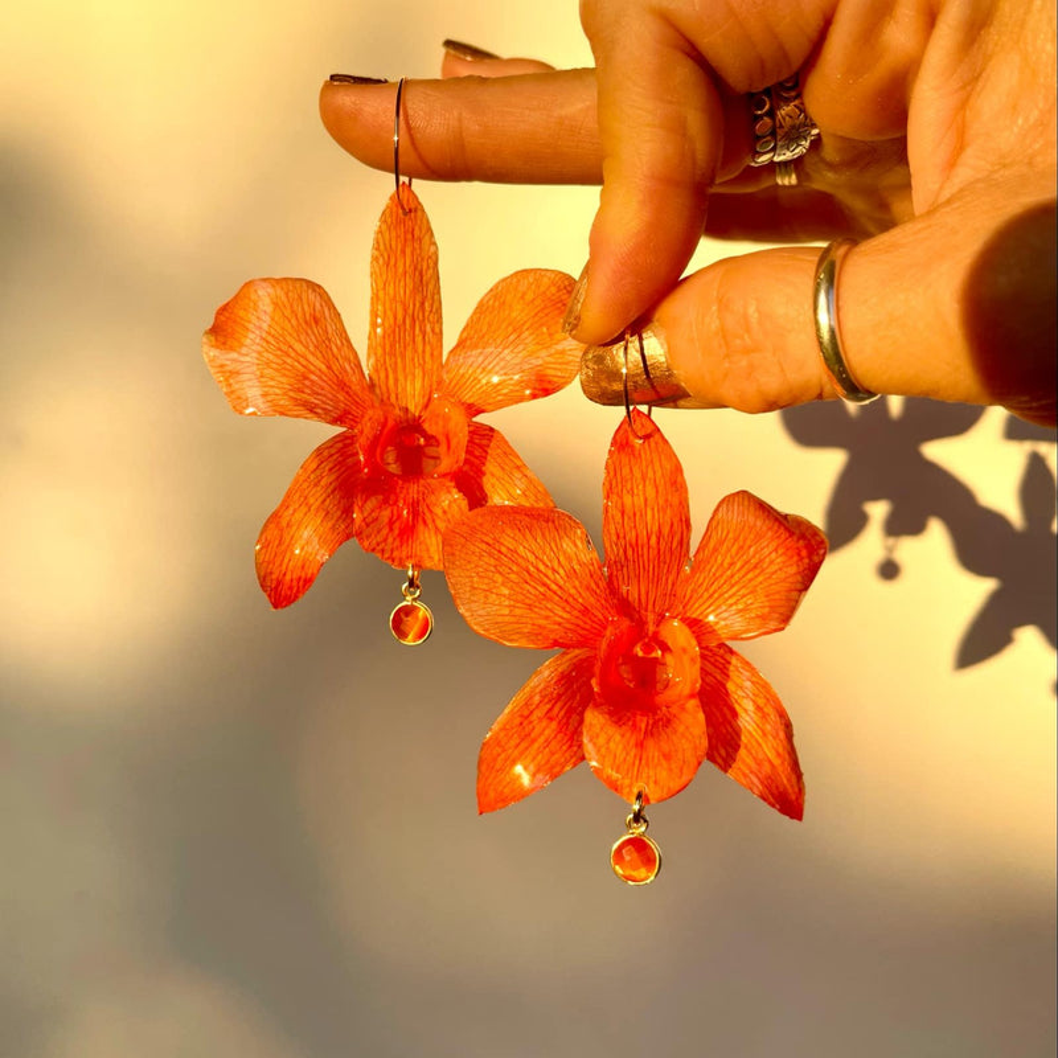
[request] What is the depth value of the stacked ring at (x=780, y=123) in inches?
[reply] 10.1
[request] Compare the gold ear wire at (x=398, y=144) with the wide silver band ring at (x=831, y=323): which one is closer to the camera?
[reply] wide silver band ring
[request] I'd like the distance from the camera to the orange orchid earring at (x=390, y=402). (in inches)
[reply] 9.3
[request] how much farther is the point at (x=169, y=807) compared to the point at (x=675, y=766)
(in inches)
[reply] 2.5
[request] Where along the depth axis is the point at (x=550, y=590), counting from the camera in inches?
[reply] 8.8
